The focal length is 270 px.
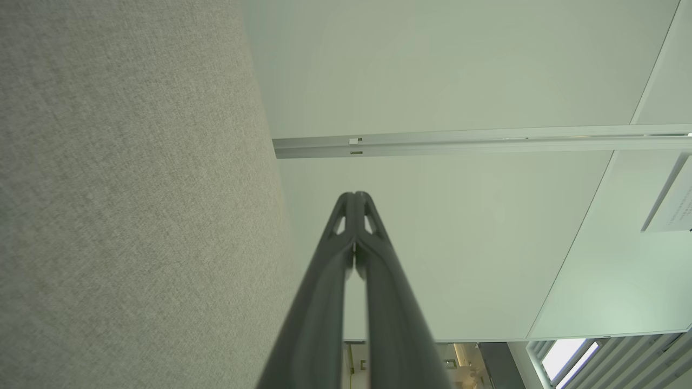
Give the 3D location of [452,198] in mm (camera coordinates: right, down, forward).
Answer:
(315, 50, 791)

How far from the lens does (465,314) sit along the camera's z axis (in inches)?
41.07

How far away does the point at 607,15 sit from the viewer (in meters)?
0.53

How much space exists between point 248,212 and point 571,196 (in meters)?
0.91

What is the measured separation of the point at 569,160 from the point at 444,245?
429mm

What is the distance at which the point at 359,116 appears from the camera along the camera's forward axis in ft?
2.26

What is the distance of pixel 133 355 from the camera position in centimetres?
15.3

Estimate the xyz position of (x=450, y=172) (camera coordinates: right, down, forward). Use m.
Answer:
(0.292, -0.027, 0.750)

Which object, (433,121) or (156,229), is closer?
(156,229)

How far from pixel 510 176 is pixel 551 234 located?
295mm

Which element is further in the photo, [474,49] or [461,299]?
[461,299]

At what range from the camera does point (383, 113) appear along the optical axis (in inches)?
26.79

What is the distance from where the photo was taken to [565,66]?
58.4cm

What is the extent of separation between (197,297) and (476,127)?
0.69 m

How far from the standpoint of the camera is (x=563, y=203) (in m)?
0.78

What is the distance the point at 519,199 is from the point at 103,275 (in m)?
0.92

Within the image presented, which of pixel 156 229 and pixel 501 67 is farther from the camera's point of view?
pixel 501 67

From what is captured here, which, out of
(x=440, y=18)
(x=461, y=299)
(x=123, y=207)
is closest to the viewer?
(x=123, y=207)

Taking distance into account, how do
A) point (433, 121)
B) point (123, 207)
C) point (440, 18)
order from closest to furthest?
point (123, 207)
point (440, 18)
point (433, 121)

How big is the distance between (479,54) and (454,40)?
6.4 cm

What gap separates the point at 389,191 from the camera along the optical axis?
0.79 meters

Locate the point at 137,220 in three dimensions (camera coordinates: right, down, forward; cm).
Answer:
(-13.2, 2.4, 16.0)

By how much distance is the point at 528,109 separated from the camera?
0.64 meters
